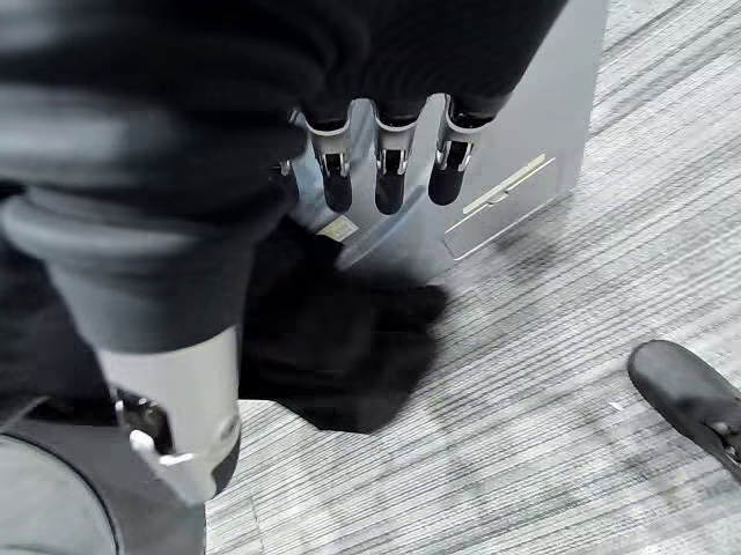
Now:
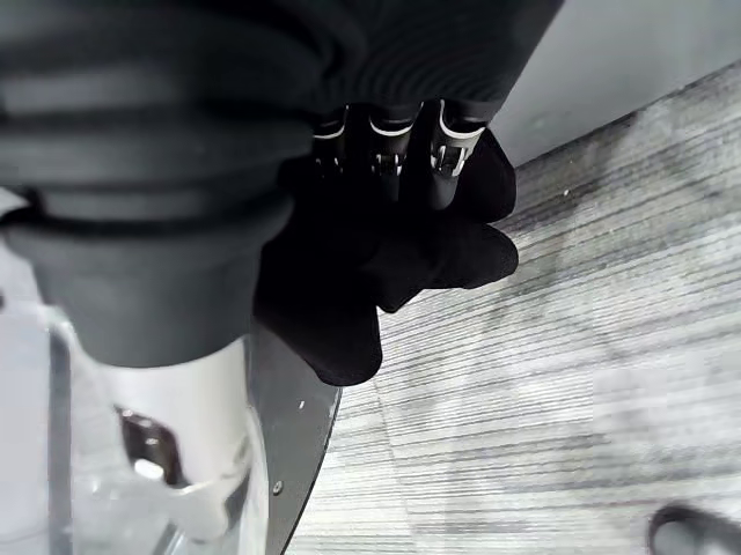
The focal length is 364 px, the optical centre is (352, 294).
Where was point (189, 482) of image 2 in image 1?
on the gripper
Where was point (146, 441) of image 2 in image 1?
on the gripper
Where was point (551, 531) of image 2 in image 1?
out of view
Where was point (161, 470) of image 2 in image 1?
on the gripper
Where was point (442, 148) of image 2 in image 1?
on the gripper
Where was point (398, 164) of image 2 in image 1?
on the gripper
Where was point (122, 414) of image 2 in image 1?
on the gripper
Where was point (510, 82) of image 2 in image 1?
on the gripper
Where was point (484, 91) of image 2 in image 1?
on the gripper
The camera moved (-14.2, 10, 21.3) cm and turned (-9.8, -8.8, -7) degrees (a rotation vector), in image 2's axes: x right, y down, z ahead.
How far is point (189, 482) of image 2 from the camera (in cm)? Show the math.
In image 1: it moves with the camera, so can't triangulate
Depth by eye ≈ 5.7 cm
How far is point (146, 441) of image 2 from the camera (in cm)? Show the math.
In image 1: it moves with the camera, so can't triangulate
Depth by eye ≈ 5.2 cm
